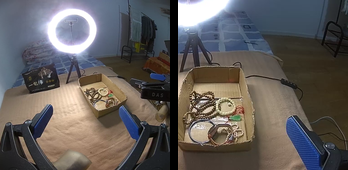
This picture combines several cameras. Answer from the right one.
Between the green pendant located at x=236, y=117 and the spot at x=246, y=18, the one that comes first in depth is the green pendant located at x=236, y=117.
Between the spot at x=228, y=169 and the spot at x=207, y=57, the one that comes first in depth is the spot at x=228, y=169.
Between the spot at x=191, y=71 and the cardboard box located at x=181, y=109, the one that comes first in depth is the cardboard box located at x=181, y=109.
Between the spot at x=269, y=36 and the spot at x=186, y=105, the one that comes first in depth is the spot at x=186, y=105.
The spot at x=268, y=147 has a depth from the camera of 323 mm.
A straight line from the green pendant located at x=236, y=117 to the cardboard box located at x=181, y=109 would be 147 mm long.
